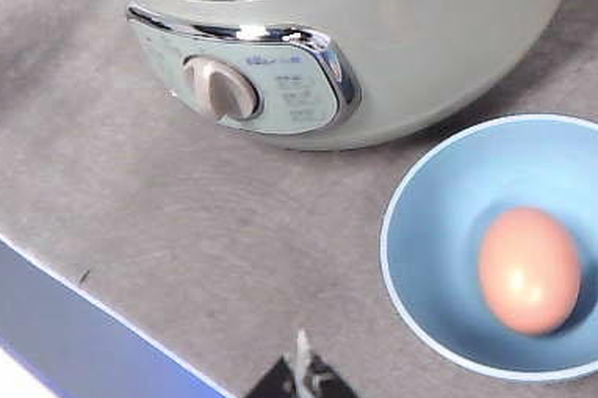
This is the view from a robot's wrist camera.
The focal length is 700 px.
<question>gripper aperture needed for the brown egg at x=531, y=268? Reply in plain English.</question>
<answer>43 mm, roughly.</answer>
<question>what is distance of the brown egg at x=531, y=268 to the camera
Reply in plain English.</question>
<answer>Somewhere near 303 mm.</answer>
<question>Tell me how far into the scene the plate at x=446, y=285 sits, measured from the camera. Reply in plain English.</question>
<answer>The depth is 334 mm.</answer>
